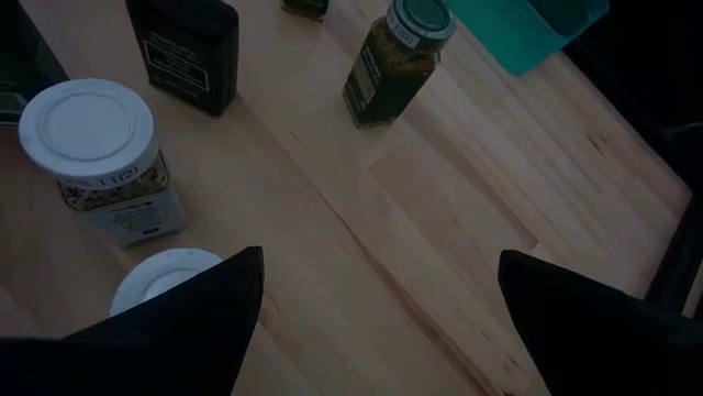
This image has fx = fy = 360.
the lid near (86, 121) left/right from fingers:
Left by 0.116 m
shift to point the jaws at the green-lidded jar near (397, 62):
Right by 0.018 m; up by 0.058 m
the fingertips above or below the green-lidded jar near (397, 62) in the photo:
Below
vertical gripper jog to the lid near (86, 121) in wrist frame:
Up by 0.036 m
